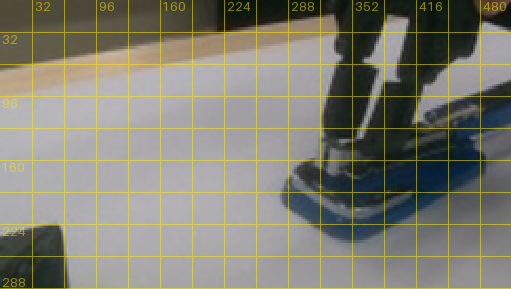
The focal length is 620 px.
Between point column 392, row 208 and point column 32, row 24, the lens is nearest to point column 392, row 208.
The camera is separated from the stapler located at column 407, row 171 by 0.34 m.
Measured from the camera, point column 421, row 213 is 0.33 m away.
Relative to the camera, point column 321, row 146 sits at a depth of 0.31 m.
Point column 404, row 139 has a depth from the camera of 0.31 m.
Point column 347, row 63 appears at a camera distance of 0.31 m.
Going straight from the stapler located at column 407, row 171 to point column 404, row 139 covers 0.03 m.
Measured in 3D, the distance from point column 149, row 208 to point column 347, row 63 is 0.12 m.
